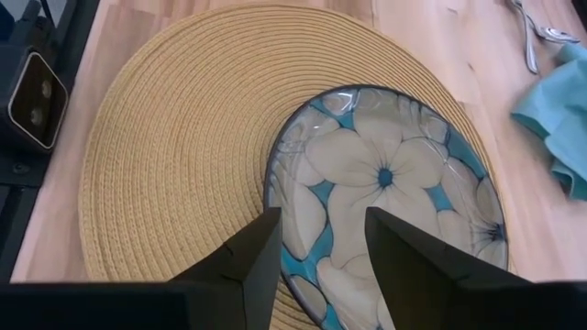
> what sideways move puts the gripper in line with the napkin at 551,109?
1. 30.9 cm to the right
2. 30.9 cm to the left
1. 30.9 cm to the right
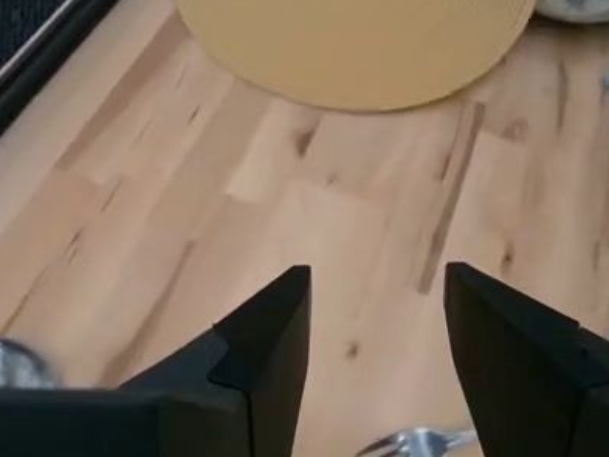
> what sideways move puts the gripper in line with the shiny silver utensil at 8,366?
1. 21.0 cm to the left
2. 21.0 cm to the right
1. 21.0 cm to the left
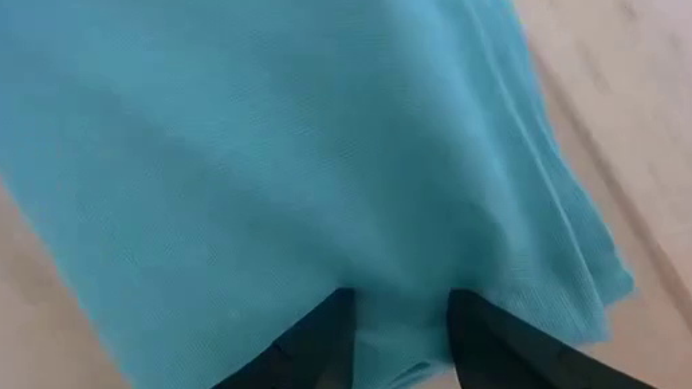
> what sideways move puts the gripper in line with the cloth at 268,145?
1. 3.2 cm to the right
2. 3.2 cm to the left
2. 3.2 cm to the left
